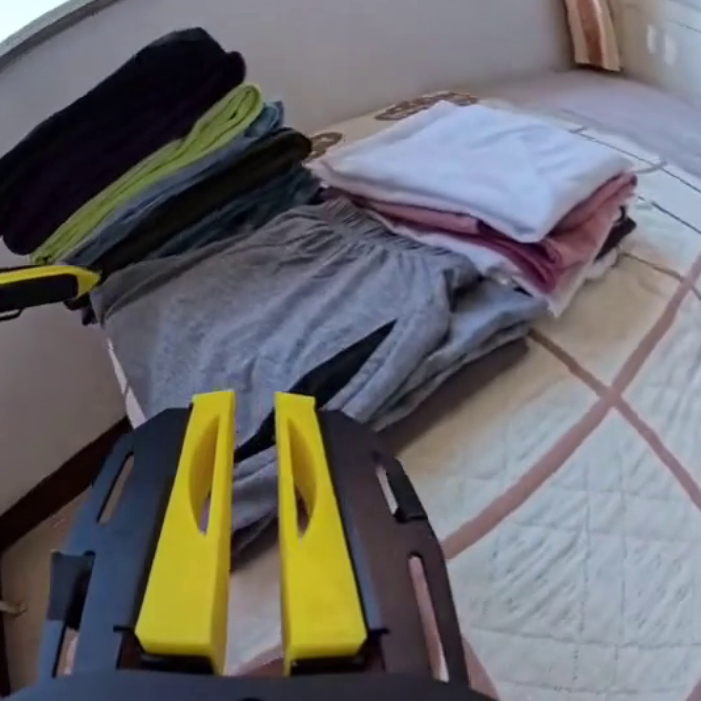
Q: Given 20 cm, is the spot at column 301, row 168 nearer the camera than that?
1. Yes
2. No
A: 2
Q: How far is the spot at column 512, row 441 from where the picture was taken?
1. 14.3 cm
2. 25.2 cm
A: 2
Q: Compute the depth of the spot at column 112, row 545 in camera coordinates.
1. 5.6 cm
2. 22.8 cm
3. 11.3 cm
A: 1
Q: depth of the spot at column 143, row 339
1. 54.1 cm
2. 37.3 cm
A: 2
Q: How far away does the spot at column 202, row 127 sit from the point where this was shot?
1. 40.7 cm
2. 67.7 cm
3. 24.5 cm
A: 1
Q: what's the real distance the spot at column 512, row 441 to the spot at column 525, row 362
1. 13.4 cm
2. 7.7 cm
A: 2
